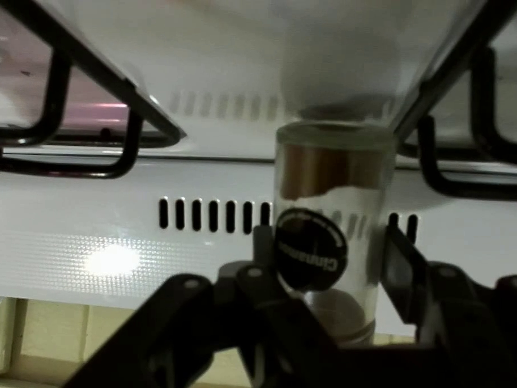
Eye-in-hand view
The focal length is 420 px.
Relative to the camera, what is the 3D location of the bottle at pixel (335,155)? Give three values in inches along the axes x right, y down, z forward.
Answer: (1.1, -0.7, 5.3)
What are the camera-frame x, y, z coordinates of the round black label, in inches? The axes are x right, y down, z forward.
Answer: (0.8, 0.5, 5.6)
